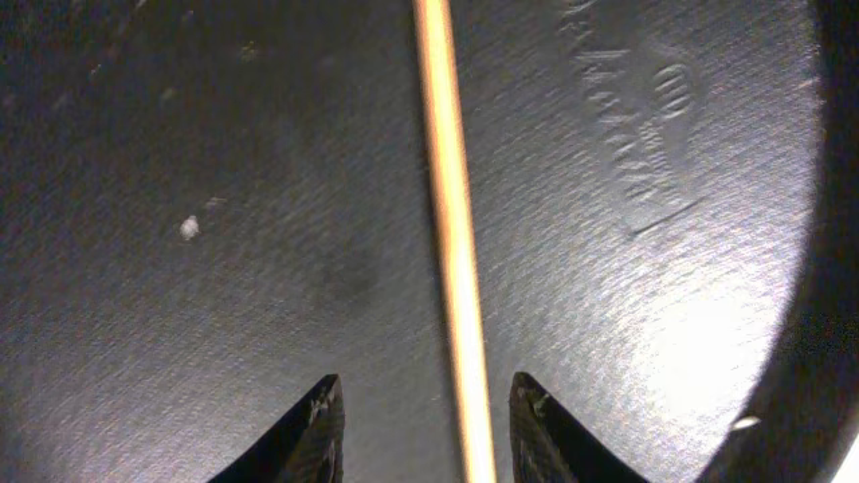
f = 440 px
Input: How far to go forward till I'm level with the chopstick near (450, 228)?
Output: 4.7 cm
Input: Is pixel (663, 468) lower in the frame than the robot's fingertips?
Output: yes
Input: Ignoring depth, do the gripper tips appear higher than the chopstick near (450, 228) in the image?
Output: no
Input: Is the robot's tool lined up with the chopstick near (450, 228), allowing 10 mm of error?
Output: no
